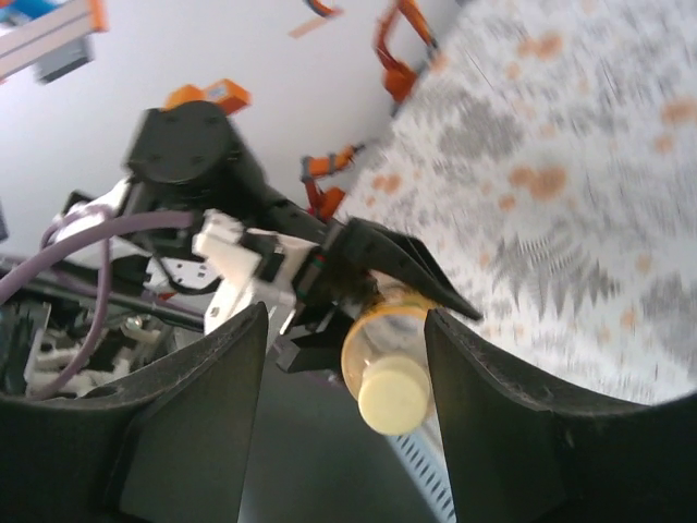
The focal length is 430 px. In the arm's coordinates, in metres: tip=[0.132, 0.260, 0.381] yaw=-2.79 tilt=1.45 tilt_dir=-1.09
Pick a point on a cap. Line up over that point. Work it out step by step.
Cap: at (387, 394)
Going straight down, the gripper lands at: (652, 430)
Error right in the picture ≈ -0.020 m
Error up in the picture ≈ -0.017 m, ignoring height (the point only appears above the landing spot because of the viewpoint)
Picture right, in the arm's axes = (cos(yaw), sin(yaw)) = (cos(-2.79), sin(-2.79)) = (-0.939, -0.344)
Picture up, in the arm's axes = (-sin(yaw), cos(yaw)) = (0.344, -0.939)
Move = error right × picture right + error up × picture up = -0.020 × (-0.939, -0.344) + (-0.017) × (0.344, -0.939) = (0.013, 0.023) m
Goal = tip + move = (0.132, 0.260) + (0.013, 0.023) = (0.145, 0.283) m
Distance to move = √(0.013² + 0.023²) = 0.026 m
Lined up before moving (within 0.02 m)? 0.026 ≥ 0.02, so no
